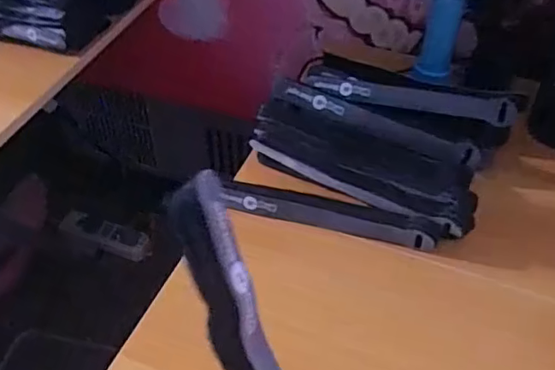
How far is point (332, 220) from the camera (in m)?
0.475
